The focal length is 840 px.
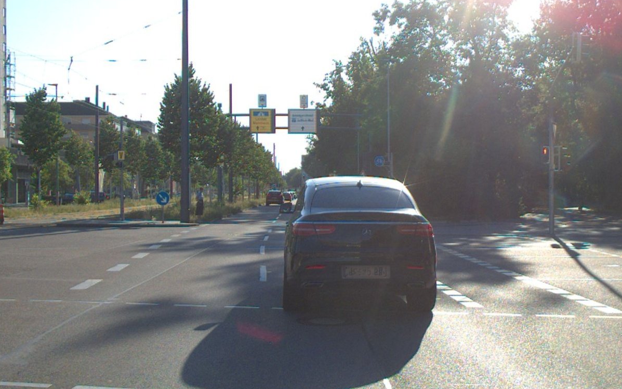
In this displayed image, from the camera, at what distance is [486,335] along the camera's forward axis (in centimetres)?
934

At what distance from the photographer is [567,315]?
10630 millimetres

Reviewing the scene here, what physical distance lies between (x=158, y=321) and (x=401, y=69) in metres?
48.4

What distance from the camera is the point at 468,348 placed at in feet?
28.1

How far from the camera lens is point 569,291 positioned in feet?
43.4

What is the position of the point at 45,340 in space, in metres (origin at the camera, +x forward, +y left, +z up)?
(8.79, 2.75, -1.44)

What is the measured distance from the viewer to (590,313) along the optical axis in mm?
11006

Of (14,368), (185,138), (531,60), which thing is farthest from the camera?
(531,60)

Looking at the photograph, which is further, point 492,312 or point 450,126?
point 450,126

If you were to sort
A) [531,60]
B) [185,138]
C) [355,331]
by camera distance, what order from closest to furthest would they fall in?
1. [355,331]
2. [185,138]
3. [531,60]

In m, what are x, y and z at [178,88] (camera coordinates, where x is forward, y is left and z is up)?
(45.49, 7.14, 5.46)

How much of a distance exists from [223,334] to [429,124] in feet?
141

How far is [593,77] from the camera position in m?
58.8

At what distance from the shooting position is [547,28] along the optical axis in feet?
197

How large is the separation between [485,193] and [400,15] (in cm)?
2237

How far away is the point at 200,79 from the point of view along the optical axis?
1797 inches

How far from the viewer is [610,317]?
10.6 meters

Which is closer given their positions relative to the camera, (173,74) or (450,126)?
(173,74)

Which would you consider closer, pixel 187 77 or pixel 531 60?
pixel 187 77

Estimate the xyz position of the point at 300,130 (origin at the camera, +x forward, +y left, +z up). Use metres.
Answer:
(60.89, 0.74, 4.41)

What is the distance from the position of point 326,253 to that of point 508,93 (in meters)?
49.9

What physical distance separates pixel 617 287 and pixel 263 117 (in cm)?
4822

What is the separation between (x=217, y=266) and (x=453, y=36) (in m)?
46.7
